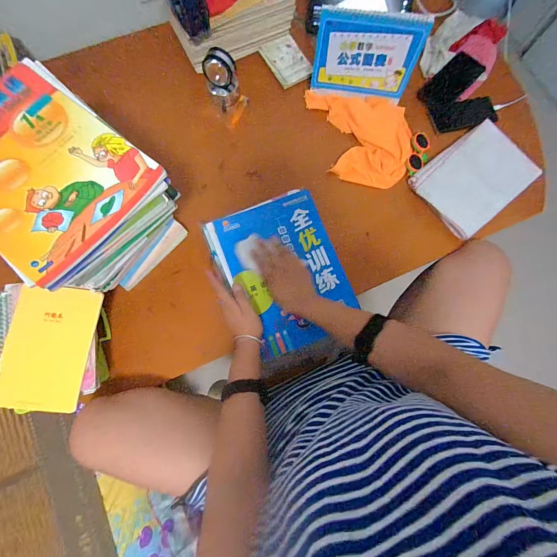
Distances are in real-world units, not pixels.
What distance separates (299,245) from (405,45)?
1.433ft

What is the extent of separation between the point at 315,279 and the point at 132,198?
1.100 ft

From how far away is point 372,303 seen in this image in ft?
2.371

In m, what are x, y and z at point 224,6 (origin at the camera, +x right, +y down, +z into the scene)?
(-0.112, -0.567, 0.588)

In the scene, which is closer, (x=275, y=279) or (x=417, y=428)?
(x=417, y=428)

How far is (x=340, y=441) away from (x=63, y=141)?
0.508 metres

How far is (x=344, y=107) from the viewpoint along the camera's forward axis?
2.122 feet

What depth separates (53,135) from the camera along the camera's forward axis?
390 millimetres

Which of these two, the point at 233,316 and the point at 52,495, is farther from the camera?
the point at 52,495

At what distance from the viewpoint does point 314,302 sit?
0.527 meters

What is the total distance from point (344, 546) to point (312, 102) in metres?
0.748

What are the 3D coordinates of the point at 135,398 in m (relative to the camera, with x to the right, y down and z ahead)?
(-0.259, 0.217, 0.512)

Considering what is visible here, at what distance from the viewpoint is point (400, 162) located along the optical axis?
0.617 m

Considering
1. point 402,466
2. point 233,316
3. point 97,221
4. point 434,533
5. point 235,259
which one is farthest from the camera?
point 235,259

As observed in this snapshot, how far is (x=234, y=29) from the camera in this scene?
0.624 m

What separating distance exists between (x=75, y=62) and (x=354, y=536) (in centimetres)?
93.5

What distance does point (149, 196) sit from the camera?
38.5 cm

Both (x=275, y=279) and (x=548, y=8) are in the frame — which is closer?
(x=275, y=279)

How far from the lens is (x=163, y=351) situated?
1.852 feet

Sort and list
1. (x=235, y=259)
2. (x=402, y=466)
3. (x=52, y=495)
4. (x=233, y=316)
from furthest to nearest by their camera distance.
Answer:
1. (x=52, y=495)
2. (x=235, y=259)
3. (x=233, y=316)
4. (x=402, y=466)

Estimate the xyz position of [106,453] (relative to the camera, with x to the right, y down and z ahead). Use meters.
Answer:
(-0.284, 0.288, 0.465)

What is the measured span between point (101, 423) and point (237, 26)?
836 millimetres

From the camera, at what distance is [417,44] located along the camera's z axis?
0.540m
